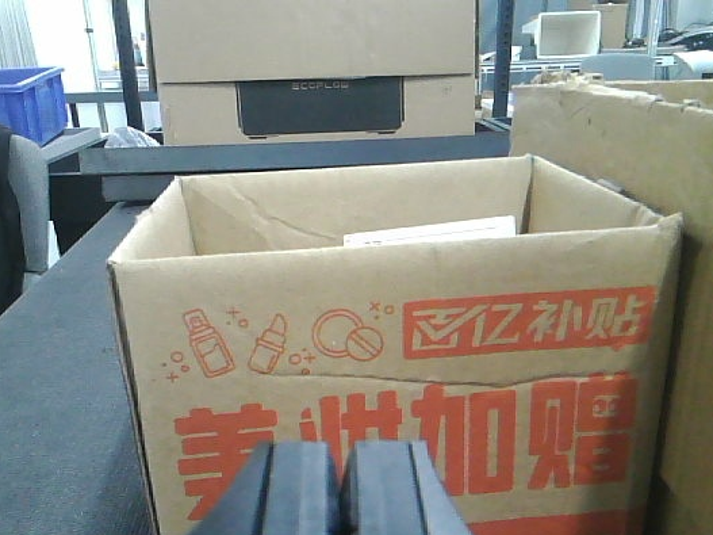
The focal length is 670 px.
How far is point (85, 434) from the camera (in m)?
0.43
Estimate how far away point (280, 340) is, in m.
0.25
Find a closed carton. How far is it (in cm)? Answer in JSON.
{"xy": [310, 67], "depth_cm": 99.4}
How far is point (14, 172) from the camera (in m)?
1.10
